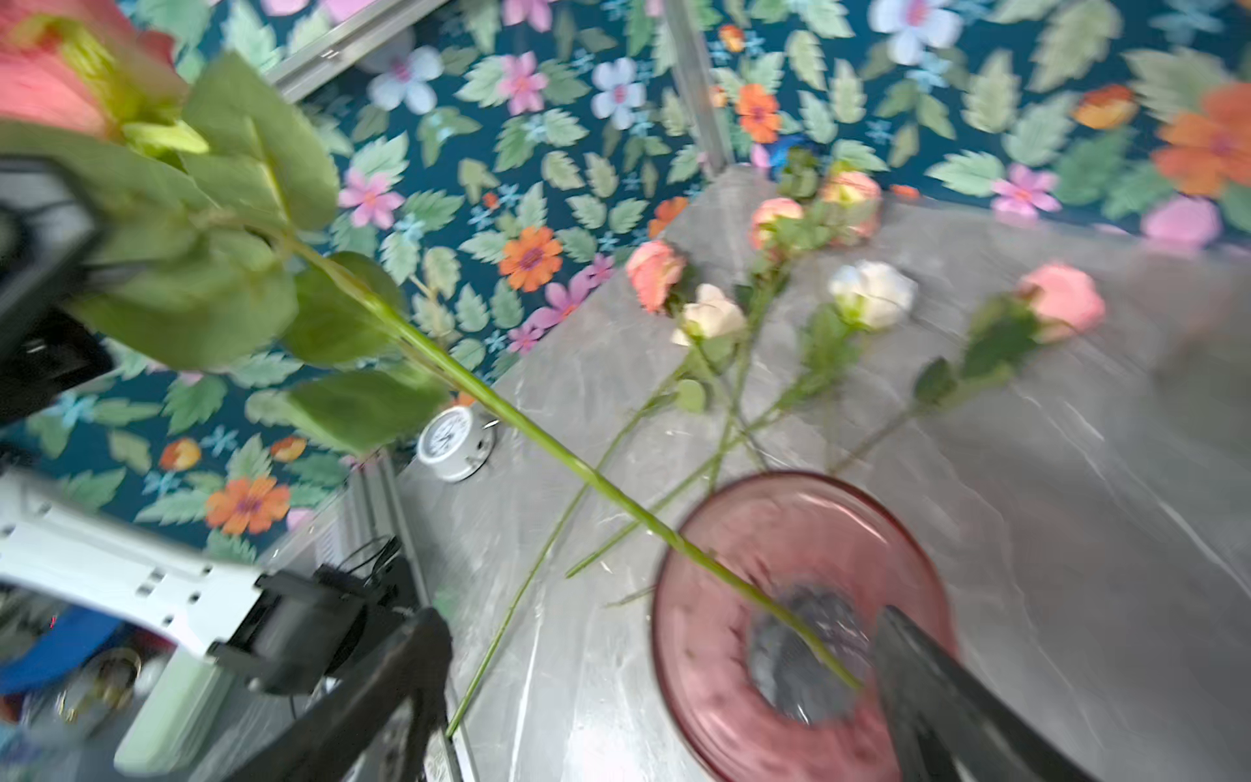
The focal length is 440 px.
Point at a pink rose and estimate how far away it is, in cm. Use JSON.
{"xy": [653, 267], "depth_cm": 57.1}
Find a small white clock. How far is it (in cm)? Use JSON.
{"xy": [458, 438], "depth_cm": 56.4}
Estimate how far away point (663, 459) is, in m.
0.470
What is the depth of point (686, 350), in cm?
55.3
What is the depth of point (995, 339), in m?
0.363
